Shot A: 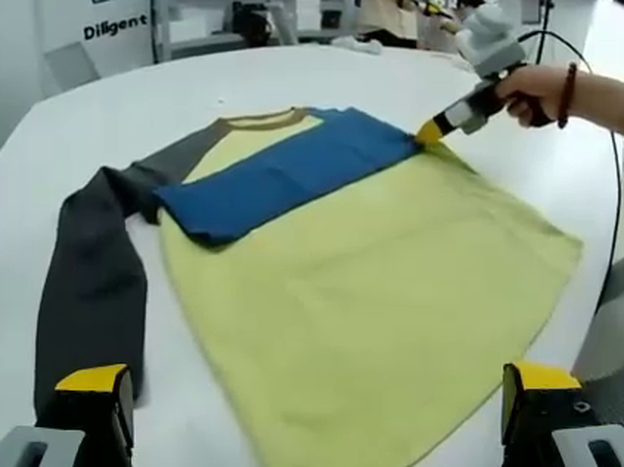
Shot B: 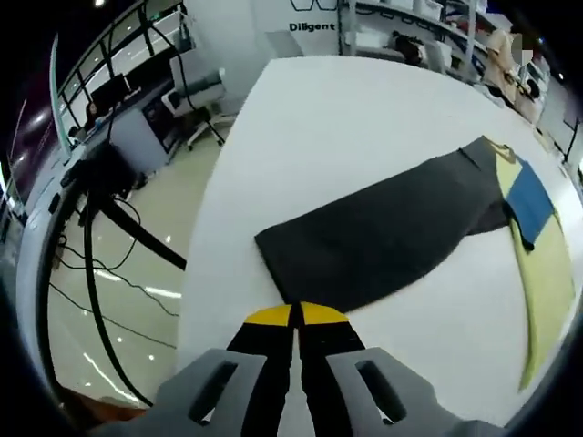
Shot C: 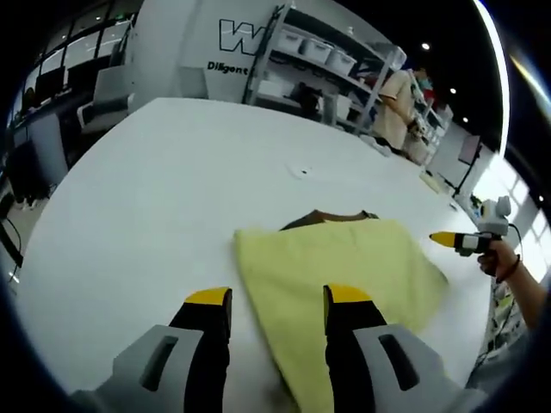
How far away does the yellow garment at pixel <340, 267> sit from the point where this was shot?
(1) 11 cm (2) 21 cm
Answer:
(2)
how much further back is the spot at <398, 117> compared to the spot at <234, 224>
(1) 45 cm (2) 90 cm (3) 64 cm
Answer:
(2)
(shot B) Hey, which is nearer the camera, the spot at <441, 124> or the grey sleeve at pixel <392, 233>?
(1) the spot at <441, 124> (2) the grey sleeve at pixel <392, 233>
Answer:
(2)
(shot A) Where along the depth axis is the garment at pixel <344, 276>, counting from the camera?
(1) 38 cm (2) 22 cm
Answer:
(2)
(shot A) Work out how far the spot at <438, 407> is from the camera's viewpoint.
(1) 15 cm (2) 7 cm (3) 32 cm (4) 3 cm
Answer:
(1)
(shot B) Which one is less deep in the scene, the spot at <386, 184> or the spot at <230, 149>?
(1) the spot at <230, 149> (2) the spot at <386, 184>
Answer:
(2)
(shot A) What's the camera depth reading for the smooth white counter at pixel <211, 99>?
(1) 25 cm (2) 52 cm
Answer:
(2)
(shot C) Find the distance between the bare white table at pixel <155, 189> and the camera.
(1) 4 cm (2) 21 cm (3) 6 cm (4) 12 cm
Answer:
(2)
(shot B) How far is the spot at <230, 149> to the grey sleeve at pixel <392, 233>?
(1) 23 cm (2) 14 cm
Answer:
(1)
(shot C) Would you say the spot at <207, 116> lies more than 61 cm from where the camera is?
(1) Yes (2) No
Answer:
(2)
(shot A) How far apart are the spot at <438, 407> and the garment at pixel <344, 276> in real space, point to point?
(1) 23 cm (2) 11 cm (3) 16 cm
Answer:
(2)
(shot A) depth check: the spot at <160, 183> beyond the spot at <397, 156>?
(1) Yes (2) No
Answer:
(2)
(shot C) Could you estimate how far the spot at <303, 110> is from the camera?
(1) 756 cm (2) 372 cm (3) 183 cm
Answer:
(3)
